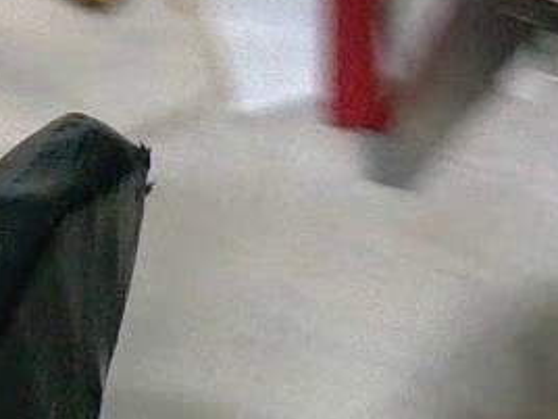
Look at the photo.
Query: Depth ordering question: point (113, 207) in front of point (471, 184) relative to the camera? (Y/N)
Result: Y.
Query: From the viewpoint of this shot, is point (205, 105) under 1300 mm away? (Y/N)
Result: Y.
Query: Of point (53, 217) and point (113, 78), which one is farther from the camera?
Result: point (113, 78)
